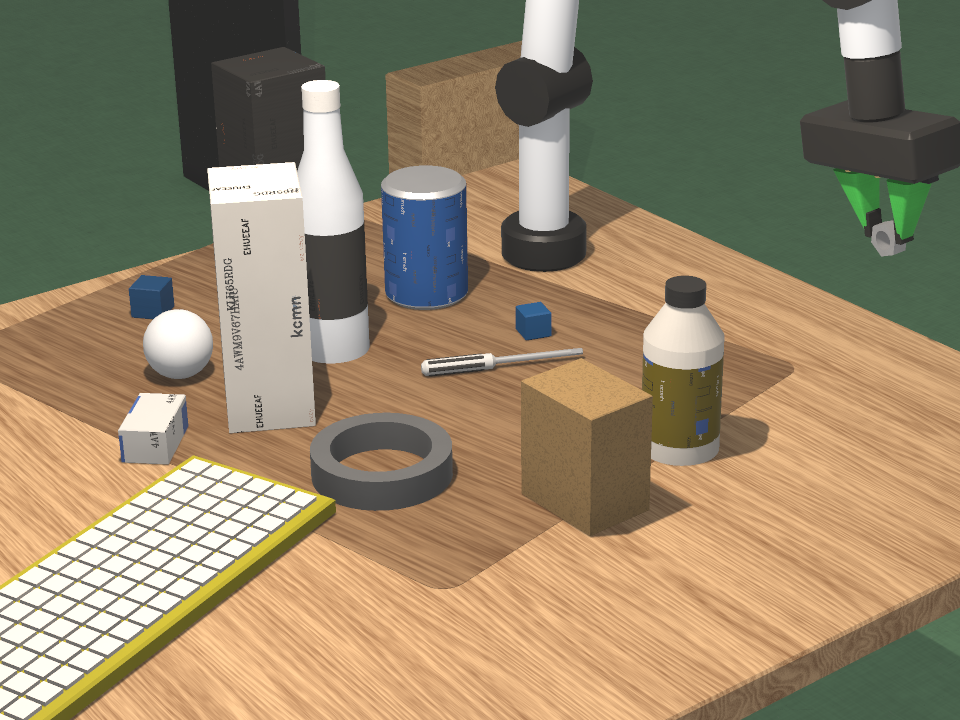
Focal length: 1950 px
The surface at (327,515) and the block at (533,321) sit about 0.3m from each other.
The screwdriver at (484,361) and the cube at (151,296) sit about 0.3m from each other.
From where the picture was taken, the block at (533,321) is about 1.7m away.
